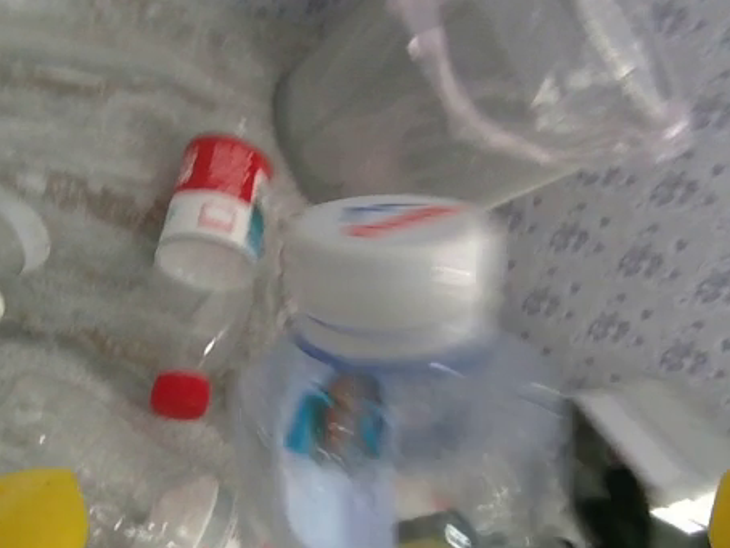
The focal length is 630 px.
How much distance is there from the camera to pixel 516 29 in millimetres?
393

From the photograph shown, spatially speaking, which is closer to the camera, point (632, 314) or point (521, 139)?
point (521, 139)

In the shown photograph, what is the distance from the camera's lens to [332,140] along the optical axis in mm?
533

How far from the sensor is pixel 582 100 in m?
0.392

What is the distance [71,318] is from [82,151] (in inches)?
4.62

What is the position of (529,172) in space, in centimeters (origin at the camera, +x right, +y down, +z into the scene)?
(12.4, -7.6, 46.8)

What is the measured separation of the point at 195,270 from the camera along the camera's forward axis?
16.56 inches

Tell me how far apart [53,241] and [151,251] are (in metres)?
0.064

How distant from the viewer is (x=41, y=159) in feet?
1.284

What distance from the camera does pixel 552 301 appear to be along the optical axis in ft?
2.503

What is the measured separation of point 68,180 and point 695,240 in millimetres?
597

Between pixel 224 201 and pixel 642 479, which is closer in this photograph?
pixel 642 479

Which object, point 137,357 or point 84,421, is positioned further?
point 137,357

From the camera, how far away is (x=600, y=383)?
73.2cm

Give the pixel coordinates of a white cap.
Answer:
(393,254)

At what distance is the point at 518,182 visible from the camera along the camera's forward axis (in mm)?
482

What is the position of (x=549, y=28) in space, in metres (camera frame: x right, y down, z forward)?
(0.112, -0.149, 0.376)

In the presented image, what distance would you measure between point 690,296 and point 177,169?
0.536 meters
